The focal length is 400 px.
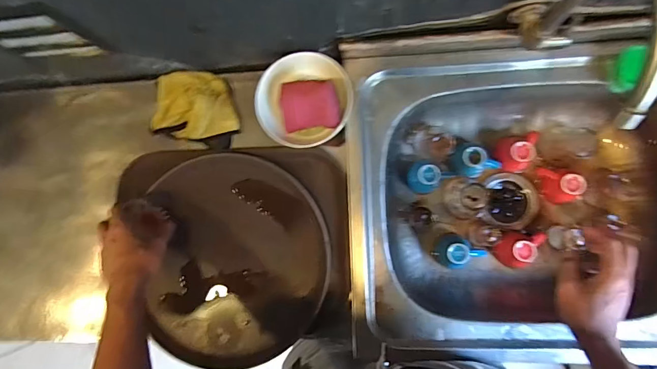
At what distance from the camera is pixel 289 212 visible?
0.675m

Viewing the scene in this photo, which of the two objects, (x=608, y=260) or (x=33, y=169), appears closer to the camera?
(x=608, y=260)

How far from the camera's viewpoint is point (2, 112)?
2.409 feet

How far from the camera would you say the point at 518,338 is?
1.997 ft

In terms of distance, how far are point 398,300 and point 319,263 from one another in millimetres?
140

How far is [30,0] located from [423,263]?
2.270ft

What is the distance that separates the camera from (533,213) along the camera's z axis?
73.1 centimetres

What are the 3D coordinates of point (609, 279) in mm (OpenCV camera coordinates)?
(340, 115, 480)

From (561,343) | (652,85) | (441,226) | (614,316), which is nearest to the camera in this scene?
(652,85)

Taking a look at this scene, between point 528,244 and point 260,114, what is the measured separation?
49.6 cm

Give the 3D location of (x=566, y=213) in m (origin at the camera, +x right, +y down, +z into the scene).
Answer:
(0.437, 0.053, 0.732)

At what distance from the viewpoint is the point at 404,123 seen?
726 millimetres

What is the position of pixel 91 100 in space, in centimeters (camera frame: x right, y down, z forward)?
(-46.4, -16.4, 78.0)

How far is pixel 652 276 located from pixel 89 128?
3.450 ft

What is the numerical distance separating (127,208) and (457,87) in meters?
0.591

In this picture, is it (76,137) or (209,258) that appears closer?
(209,258)

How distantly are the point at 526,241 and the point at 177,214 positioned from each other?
59.6cm

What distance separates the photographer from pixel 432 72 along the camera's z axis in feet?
2.123

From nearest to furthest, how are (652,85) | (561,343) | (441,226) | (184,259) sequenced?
(652,85) → (561,343) → (184,259) → (441,226)

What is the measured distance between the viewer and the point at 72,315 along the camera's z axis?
28.62 inches

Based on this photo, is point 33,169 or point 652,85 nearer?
point 652,85

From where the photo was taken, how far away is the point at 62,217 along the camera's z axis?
749 mm

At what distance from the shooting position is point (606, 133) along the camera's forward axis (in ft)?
2.333
